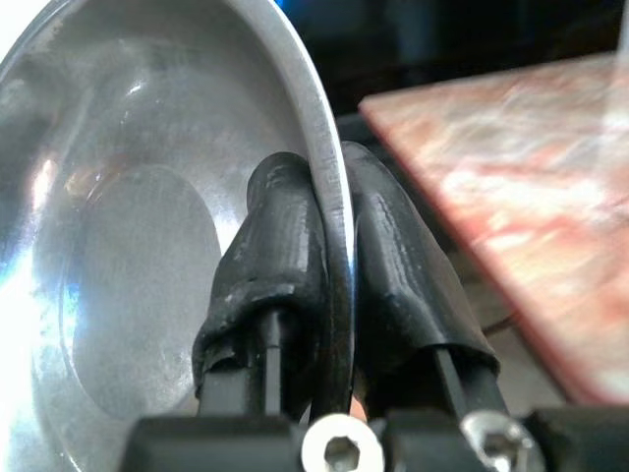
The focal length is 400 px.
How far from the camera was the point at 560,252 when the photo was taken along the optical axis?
0.293 metres

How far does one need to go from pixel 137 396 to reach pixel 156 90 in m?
0.104

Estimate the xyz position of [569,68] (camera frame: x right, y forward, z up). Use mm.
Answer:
(611, 930, 384)

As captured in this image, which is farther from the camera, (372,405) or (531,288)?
(531,288)

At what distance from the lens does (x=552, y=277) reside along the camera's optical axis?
270 mm

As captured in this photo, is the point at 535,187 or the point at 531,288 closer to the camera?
the point at 531,288

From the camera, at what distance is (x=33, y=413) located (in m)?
0.147

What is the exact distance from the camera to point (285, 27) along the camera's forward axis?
0.077m

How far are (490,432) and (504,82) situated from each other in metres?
1.018

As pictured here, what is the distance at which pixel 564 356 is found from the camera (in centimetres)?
21.8

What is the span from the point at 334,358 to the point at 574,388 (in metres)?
0.207

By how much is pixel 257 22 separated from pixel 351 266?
0.054m

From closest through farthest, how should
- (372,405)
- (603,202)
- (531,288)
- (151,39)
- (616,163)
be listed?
(372,405) < (151,39) < (531,288) < (603,202) < (616,163)

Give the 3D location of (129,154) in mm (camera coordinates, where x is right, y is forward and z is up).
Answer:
(-68, 152, 29)

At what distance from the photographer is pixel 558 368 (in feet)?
0.724

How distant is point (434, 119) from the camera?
0.714 metres

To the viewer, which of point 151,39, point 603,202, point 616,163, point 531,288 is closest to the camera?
point 151,39

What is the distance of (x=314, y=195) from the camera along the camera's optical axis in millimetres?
69

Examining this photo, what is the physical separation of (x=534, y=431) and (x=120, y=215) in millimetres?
142

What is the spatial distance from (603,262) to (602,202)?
3.90 inches

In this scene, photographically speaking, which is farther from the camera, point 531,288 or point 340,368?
point 531,288

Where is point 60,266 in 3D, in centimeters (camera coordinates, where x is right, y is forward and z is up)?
(-10.1, 16.2, -1.4)

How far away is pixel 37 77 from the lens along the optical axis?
0.486 feet
